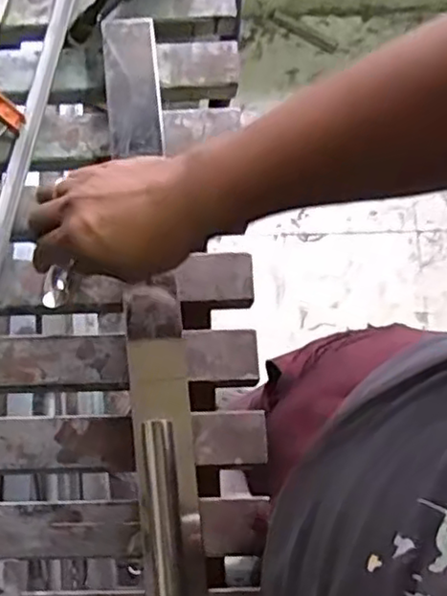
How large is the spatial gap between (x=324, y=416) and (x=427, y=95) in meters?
0.27

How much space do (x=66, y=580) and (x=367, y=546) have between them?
294 millimetres

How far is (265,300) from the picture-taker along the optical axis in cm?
154.5

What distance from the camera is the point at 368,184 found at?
44.8 cm

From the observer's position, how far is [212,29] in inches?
29.05

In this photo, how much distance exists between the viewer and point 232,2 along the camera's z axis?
0.73 metres

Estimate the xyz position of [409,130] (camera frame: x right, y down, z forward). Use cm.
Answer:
(10.5, -9.4, 43.0)

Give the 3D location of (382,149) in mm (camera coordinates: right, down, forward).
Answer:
(92, -86, 437)

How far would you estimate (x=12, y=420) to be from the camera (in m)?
0.55

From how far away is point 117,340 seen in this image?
1.934 feet

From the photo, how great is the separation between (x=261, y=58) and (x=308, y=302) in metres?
0.65

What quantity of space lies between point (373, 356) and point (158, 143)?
287 mm

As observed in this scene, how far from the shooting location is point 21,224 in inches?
24.21

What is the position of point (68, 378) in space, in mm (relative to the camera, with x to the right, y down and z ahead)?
(-140, 72, 567)

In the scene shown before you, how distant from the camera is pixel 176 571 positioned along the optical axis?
0.49 m

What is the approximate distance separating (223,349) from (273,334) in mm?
916

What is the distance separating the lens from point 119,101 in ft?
2.14

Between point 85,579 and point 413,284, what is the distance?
4.147ft
